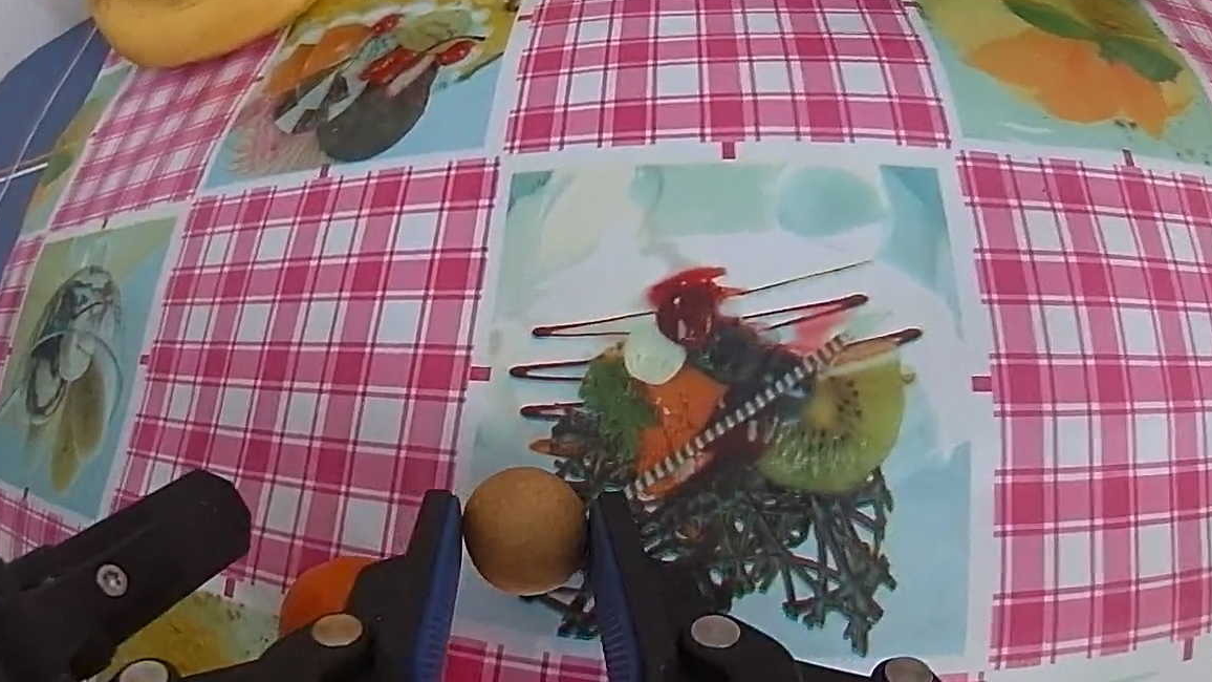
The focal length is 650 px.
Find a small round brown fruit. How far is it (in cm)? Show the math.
Location: (525, 519)
Endpoints: (523, 467), (523, 595)
Apparent size = 595 − 467 = 128 px
Actual size ≈ 2.5 cm
Distance from the camera = focal length × actual size ÷ apparent size = 650 × 2.5 ÷ 128 = 12.7 cm
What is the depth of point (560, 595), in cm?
13.1
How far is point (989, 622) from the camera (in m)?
0.097
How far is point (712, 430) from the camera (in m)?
0.133
